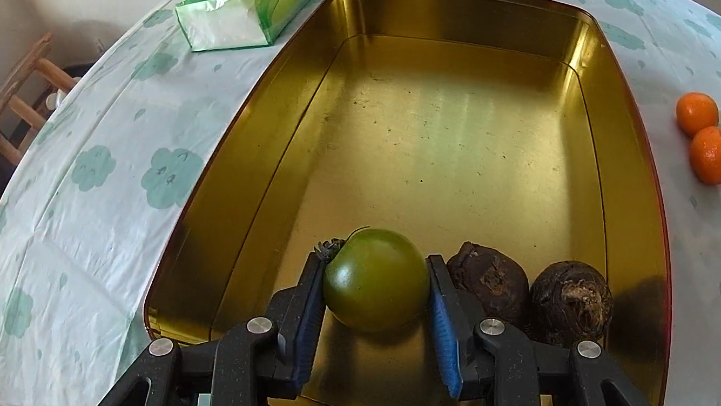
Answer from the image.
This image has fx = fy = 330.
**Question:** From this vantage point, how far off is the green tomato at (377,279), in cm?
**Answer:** 9.8

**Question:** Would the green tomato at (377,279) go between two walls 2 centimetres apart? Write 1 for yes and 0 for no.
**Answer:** 0

